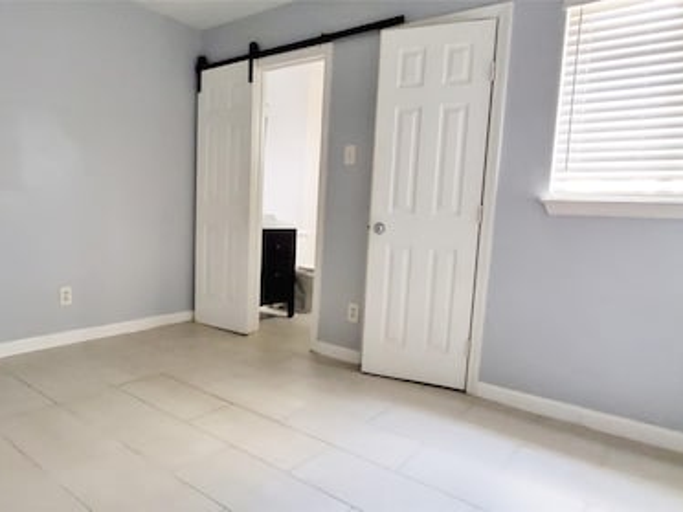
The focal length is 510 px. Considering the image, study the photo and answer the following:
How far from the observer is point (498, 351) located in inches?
107

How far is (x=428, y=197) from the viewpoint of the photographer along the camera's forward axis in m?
2.78

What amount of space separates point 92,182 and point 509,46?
2.54m

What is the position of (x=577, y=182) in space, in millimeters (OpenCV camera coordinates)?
(1059, -336, 2490)

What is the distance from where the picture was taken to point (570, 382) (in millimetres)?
2535

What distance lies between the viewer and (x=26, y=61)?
276cm

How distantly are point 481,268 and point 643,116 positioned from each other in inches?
36.8

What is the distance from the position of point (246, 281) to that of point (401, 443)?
5.98 feet

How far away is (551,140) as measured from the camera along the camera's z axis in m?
2.50

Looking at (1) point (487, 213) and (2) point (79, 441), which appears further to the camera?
(1) point (487, 213)

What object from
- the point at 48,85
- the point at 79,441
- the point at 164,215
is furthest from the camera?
the point at 164,215

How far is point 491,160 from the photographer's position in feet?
8.59

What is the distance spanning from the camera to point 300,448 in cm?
204

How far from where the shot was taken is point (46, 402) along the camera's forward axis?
7.42 ft

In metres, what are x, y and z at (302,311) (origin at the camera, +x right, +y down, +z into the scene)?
(-0.36, 0.49, 4.48)

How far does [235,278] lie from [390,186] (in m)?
1.42

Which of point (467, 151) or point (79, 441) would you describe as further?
point (467, 151)

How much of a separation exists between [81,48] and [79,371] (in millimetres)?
1976

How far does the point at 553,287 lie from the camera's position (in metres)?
2.54

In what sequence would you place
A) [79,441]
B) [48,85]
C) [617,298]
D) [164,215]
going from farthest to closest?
[164,215]
[48,85]
[617,298]
[79,441]

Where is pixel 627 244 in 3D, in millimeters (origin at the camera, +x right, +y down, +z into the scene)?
(1206, -47, 2365)

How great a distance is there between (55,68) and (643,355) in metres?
3.43

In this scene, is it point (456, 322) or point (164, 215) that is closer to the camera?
point (456, 322)
